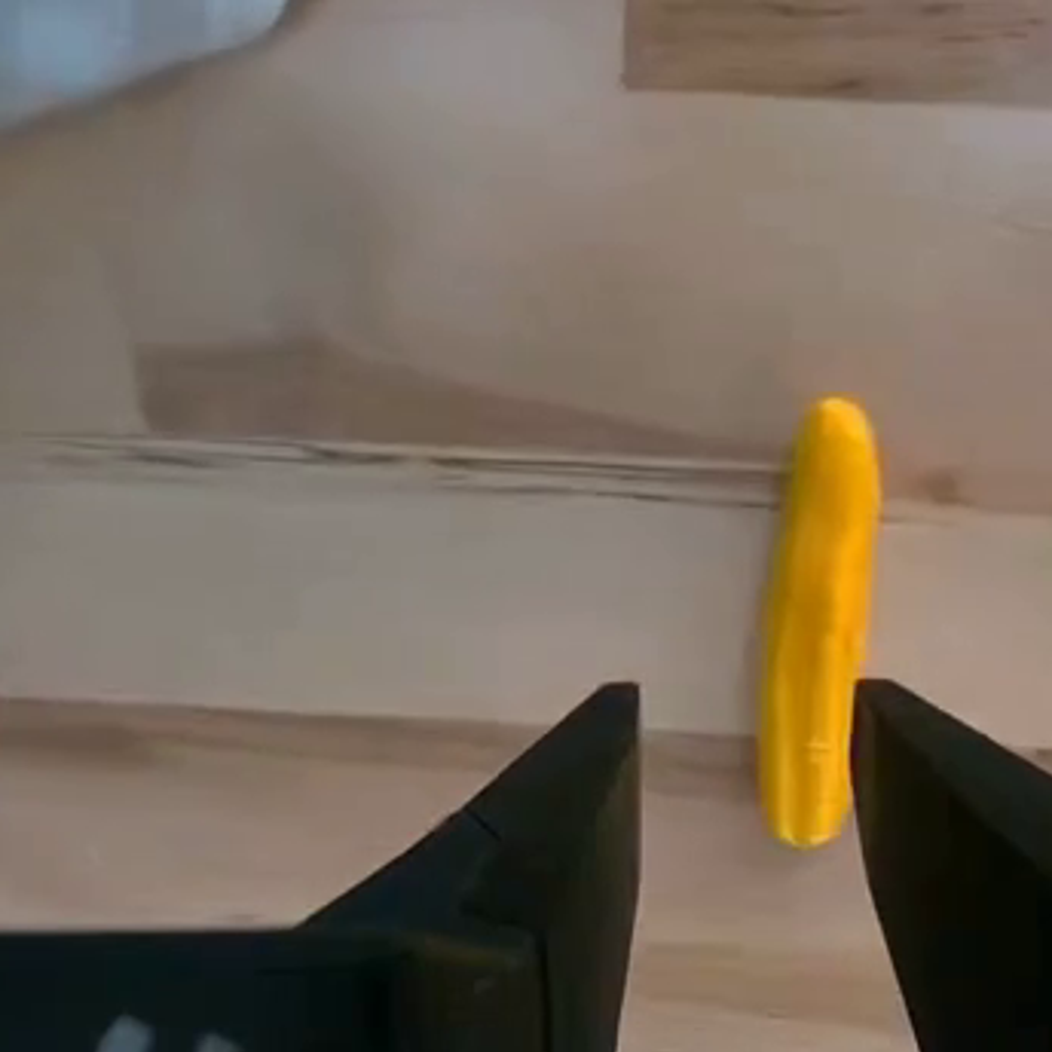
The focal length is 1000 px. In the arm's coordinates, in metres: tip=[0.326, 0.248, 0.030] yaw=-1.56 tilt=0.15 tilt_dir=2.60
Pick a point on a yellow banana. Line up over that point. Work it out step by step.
Yellow banana: pixel (818, 585)
Spot straight below the gripper: (761, 589)
Offset right in the image: about 0.007 m
Offset up in the image: about 0.002 m
Image right, in the arm's axes = (cos(yaw), sin(yaw)) = (cos(-1.56), sin(-1.56)) = (0.011, -1.000)
Image up, in the arm's axes = (-sin(yaw), cos(yaw)) = (1.000, 0.011)
Move = offset right * image right + offset up * image up = 0.007 * (0.011, -1.000) + 0.002 * (1.000, 0.011) = (0.002, -0.007) m
New position = tip + move = (0.326, 0.248) + (0.002, -0.007) = (0.328, 0.241) m
Distance to move = sqrt(0.002^2 + (-0.007)^2) = 0.007 m
Lined up before moving (within 0.02 m)? 0.007 < 0.02, so yes
